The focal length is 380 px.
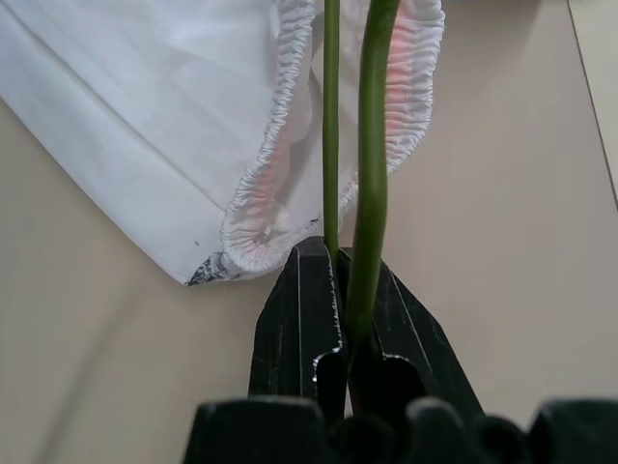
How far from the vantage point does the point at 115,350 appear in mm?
162

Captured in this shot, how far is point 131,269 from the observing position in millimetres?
170

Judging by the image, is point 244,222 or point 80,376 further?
point 80,376

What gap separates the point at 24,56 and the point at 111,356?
0.143 meters

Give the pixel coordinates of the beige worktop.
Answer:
(501, 290)

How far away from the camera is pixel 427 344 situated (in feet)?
0.200

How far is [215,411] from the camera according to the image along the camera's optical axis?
4.9 cm

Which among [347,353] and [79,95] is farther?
[79,95]

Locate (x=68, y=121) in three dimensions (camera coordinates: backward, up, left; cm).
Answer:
(-17.5, 5.1, 11.0)

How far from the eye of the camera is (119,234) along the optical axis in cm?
17.3

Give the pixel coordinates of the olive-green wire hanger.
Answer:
[370,173]

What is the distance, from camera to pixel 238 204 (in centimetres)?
11.5

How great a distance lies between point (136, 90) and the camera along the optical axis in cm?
18.5

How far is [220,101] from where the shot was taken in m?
0.193

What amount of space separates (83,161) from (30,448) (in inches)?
4.85

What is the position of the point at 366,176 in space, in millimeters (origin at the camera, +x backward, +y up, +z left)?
(-58, 8, -9)

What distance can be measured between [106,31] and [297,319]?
0.194m

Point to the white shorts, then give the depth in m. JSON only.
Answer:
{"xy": [173, 116], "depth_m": 0.187}

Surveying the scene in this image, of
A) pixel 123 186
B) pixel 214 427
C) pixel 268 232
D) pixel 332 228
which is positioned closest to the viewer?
pixel 214 427

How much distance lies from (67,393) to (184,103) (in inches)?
5.59
